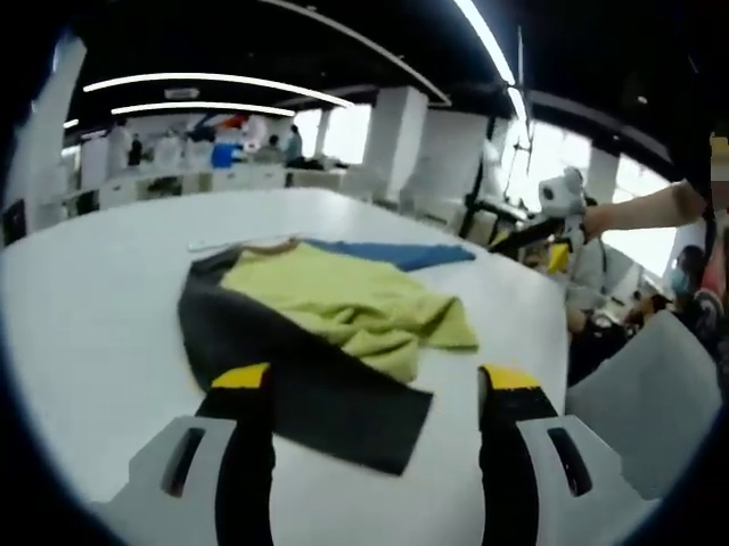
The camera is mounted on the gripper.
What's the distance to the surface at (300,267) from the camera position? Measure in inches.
about 14.4 in

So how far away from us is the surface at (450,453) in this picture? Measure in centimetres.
about 14.3 cm

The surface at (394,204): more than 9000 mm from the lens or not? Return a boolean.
false

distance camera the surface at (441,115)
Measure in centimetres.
about 411.5 cm

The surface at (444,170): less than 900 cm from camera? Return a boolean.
true

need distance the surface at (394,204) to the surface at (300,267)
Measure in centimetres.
about 360.2 cm

